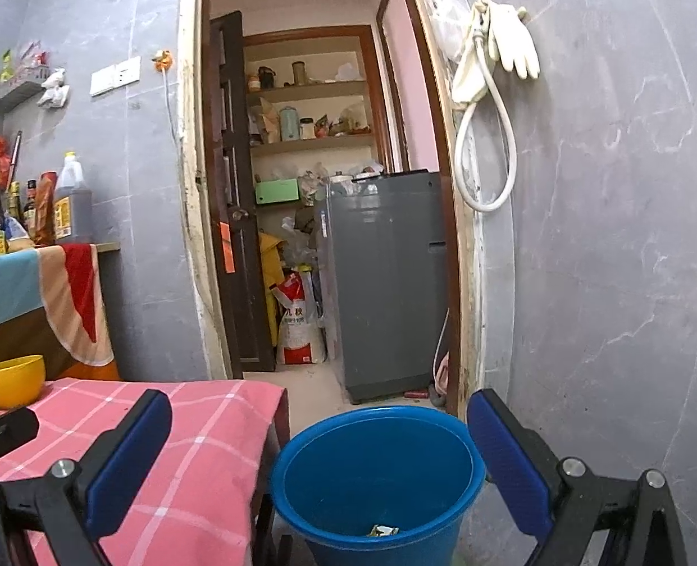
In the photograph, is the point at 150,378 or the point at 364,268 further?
the point at 364,268

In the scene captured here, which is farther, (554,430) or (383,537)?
(554,430)

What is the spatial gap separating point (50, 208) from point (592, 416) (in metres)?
1.341

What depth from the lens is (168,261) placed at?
799mm

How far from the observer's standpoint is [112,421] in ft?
1.142

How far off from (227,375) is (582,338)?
35.16 inches

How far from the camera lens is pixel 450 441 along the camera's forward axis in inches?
16.90

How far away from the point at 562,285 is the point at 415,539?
0.630 metres

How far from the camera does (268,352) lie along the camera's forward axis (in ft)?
5.635

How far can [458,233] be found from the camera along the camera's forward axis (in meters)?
0.907

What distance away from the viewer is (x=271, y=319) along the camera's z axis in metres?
1.793

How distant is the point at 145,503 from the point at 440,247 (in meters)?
1.217

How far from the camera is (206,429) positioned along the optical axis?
0.316 meters

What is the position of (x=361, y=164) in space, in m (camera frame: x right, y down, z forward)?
(0.096, -0.760, 2.133)

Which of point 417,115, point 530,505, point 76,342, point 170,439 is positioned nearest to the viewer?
point 530,505

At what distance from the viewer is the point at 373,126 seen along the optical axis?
200.2 centimetres

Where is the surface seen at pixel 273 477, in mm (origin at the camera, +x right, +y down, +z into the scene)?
(-87, 238, 368)

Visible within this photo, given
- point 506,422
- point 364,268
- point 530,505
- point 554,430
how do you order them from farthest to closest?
point 364,268, point 554,430, point 506,422, point 530,505

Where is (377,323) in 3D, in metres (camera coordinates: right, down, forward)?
(0.109, 0.149, 1.269)

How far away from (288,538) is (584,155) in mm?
1029

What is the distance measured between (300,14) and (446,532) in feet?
8.541

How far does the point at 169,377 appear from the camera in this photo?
2.761 feet

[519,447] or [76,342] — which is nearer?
[519,447]
